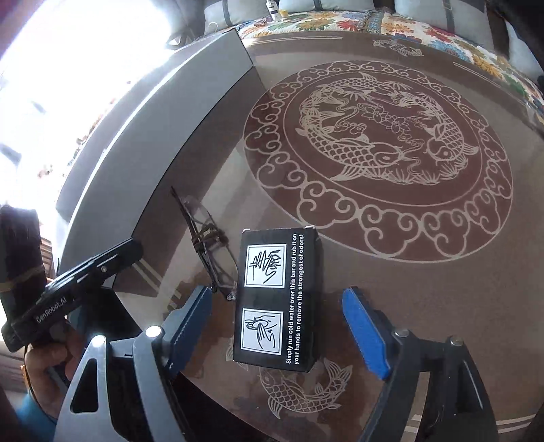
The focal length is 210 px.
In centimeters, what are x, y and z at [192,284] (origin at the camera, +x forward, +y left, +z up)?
(19.8, 8.4, -5.1)

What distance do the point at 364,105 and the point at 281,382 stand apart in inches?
12.10

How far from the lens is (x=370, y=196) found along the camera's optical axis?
0.172 m

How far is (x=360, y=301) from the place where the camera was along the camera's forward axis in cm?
9.5

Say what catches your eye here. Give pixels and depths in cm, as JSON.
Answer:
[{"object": "table", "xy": [441, 288], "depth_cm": 12.7}, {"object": "black box", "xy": [276, 299], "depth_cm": 13.2}]

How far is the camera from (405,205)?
15.9 cm

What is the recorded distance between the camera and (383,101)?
0.666 ft

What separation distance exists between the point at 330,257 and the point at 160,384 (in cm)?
14.8

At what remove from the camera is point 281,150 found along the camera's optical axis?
220mm

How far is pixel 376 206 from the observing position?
167mm

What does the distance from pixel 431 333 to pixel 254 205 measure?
19.9 centimetres

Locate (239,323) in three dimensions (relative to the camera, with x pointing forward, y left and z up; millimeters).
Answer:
(135, 25, -62)

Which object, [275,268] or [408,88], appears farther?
[408,88]

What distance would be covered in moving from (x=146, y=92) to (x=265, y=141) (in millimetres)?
461

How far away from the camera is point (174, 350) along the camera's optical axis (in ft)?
0.212

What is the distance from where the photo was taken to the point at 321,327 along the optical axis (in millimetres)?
150

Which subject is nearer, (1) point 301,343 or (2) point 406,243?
(1) point 301,343
